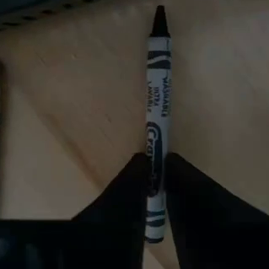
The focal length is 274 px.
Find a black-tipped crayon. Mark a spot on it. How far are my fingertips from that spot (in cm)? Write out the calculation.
Where the fingertips would meet: at (158, 167), depth ≈ 11.0 cm
Black-tipped crayon: at (156, 117), depth ≈ 9.8 cm
Forward = object depth - fingertip depth = 9.8 - 11.0 = -1.2 cm
Right of the fingertips ≈ -0.2 cm
Down from the fingertips ≈ -2.0 cm
Total distance = √(forward² + right² + down²) = √((-1.2)² + (-0.2)² + (-2.0)²) = 2.3 cm
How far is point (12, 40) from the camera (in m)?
0.102
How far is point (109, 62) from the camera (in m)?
0.101
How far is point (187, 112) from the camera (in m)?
0.102
